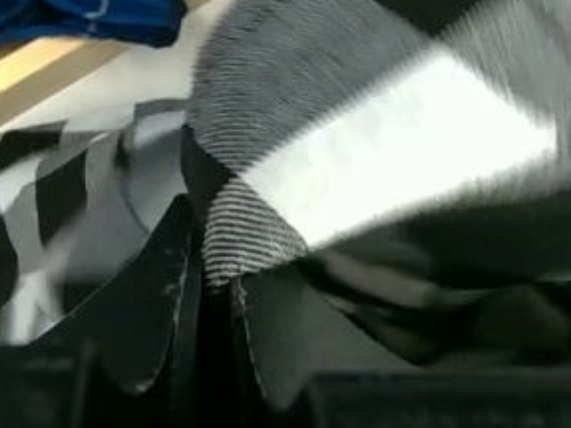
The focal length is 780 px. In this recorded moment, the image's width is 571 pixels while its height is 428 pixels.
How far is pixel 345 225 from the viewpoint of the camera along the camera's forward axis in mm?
115

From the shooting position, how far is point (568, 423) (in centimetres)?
3.5

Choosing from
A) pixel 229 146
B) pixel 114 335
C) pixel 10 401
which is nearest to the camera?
pixel 10 401

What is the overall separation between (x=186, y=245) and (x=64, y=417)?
0.249 ft

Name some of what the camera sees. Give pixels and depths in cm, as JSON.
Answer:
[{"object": "shirt", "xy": [414, 114], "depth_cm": 12.1}]

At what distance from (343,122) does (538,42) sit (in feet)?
0.108

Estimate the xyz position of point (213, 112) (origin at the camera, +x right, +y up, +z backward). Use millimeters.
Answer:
(-12, 16, -125)

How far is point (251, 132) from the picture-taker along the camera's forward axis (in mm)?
119

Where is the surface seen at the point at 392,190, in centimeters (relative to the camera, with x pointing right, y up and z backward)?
(1.6, 0.4, -11.9)

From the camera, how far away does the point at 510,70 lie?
0.123 metres

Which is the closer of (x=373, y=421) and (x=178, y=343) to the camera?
(x=373, y=421)

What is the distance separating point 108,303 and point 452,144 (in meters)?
0.059

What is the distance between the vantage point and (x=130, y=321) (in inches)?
3.45

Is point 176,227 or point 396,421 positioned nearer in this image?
point 396,421

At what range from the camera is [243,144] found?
0.389 feet

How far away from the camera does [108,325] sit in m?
0.086

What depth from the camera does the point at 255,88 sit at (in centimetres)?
12.4

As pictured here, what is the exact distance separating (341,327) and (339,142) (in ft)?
0.125
